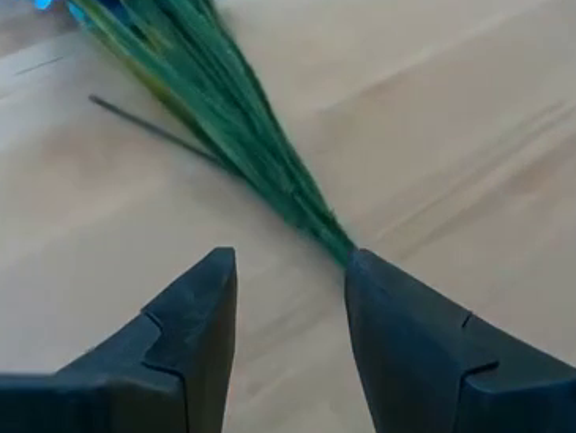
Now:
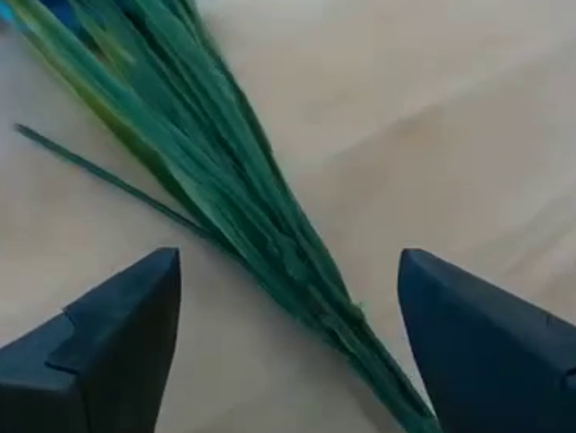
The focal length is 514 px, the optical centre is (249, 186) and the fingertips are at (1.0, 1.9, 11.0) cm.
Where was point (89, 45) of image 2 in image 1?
[139, 36]
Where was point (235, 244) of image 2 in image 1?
[245, 172]
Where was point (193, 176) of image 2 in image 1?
[214, 124]
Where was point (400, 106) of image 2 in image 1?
[374, 73]
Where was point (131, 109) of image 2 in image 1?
[170, 81]
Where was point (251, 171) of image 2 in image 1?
[255, 120]
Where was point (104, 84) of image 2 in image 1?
[152, 63]
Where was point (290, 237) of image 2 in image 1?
[283, 164]
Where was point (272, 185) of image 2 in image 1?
[270, 129]
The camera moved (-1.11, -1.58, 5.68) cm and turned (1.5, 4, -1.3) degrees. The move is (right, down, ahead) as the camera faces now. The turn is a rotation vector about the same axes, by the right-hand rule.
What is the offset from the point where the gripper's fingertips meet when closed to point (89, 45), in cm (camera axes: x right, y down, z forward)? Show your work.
In image 1: (139, 36)
Lens distortion: small, but the point shifts too little to triangulate reliably
Depth by eye ≈ 15.0 cm
Right of the camera = (x - centre x) · depth / focal length = (89 - 249) · 15.0 / 514 = -4.7 cm
Down from the camera = (y - centre y) · depth / focal length = (45 - 186) · 15.0 / 514 = -4.1 cm
From the fingertips = (right, down, depth) - fingertips = (-4.7, -4.1, 15.0) - (1.0, 1.9, 11.0) = (-5.7, -6.0, 4.0) cm
Would closing now pinch that exact spot? no
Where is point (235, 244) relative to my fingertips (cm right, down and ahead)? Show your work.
In image 1: (245, 172)
Lens distortion: small
Corrected for the turn = (245, 172) rotated by (-1.5, -4, 1.3) degrees = (209, 185)
Shift in y = 185 - 244 = -59 px
Pixels from centre = 185 - 186 = -1 px
Depth = (focal length · move down - pixels from centre · move ahead) / shift = (514 · (-1.58) - (-1) · 5.68) / (-59) = (-812.12 - (-5.68)) / (-59) = -806.44 / (-59) = 13.7 cm
Right of the camera = (x - centre x) · depth / focal length = (235 - 249) · 13.7 / 514 = -0.4 cm
Down from the camera = (y - centre y) · depth / focal length = (244 - 186) · 13.7 / 514 = 1.5 cm
From the fingertips = (right, down, depth) - fingertips = (-0.4, 1.5, 13.7) - (1.0, 1.9, 11.0) = (-1.4, -0.4, 2.7) cm
Would closing now pinch that exact spot? no
